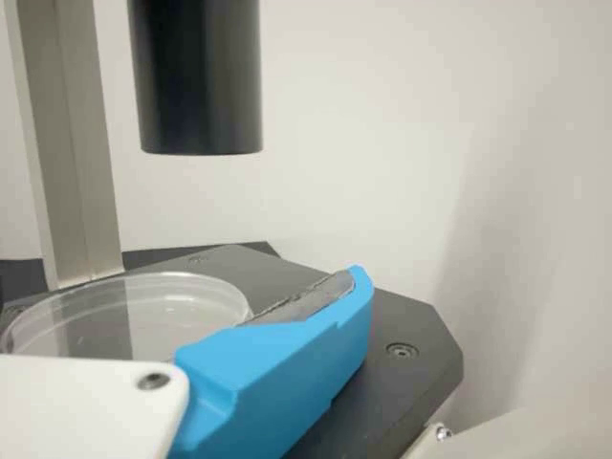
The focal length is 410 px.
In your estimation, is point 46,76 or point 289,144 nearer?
point 46,76

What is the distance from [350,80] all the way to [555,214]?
0.331 m

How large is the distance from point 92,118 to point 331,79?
41.5 cm

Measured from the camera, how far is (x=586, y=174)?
21.21 inches

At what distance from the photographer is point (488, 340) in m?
0.621

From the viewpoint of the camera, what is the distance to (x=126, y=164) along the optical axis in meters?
0.732

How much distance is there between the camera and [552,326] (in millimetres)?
582

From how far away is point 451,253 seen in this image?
614 millimetres

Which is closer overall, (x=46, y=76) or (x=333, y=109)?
(x=46, y=76)

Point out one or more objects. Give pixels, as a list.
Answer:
- dish (125, 316)

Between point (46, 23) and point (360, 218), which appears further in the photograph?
point (360, 218)

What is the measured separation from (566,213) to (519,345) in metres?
0.197

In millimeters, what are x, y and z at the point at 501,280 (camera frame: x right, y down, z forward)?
(280, 75, 602)

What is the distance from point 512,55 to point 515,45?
0.012 metres

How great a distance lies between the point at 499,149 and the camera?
56.0 cm

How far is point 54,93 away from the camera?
22.7 centimetres

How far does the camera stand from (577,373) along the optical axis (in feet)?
1.864

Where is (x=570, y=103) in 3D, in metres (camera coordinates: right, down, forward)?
(0.329, -0.156, 0.526)
